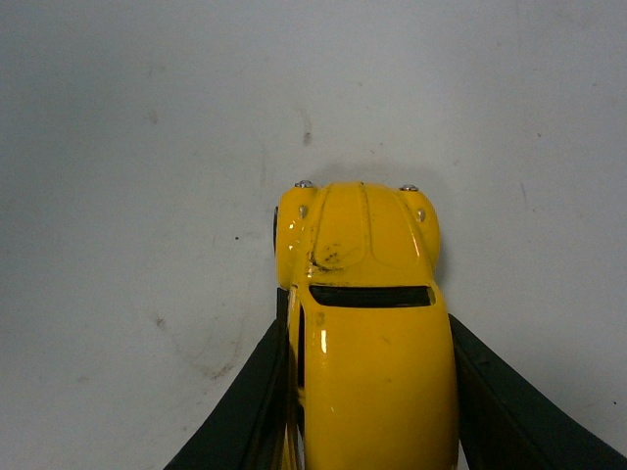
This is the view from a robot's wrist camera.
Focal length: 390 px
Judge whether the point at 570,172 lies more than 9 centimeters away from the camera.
Yes.
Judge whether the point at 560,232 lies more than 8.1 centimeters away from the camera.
Yes.
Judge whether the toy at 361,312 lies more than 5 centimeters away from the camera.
Yes.
